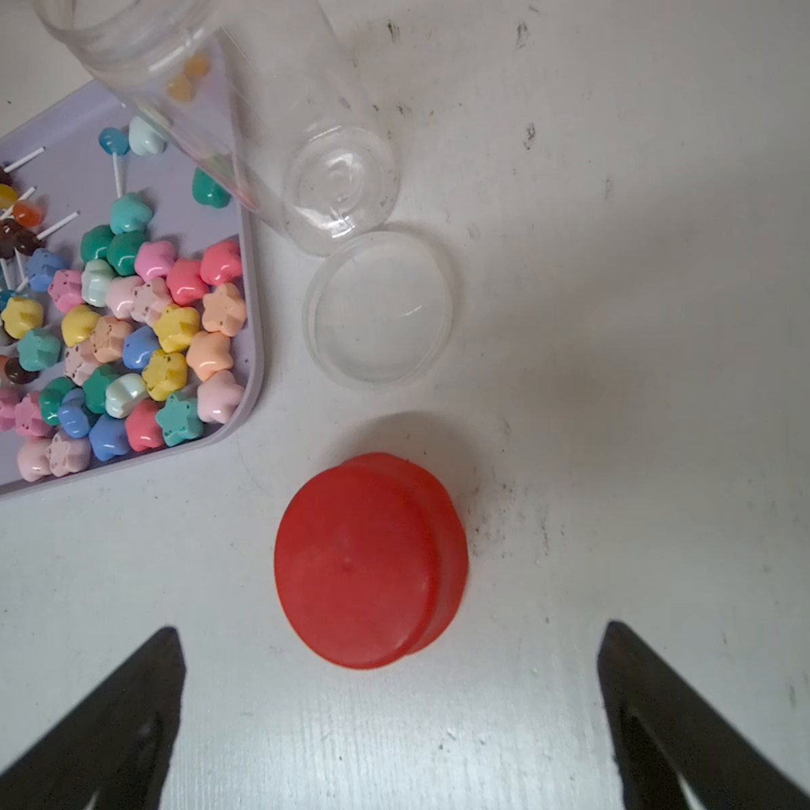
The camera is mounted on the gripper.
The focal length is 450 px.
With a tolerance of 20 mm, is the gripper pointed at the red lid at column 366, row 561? No
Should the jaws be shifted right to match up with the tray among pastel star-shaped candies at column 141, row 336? No
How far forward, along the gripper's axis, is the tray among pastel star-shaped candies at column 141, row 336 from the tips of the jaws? 157 mm
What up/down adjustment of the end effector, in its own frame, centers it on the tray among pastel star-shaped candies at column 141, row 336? Up by 10 mm
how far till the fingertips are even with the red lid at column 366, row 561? 54 mm
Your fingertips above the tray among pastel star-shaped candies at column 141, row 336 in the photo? No
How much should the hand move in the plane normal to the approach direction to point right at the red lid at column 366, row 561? Left by 5 mm, down by 30 mm
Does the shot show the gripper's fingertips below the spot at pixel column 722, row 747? No
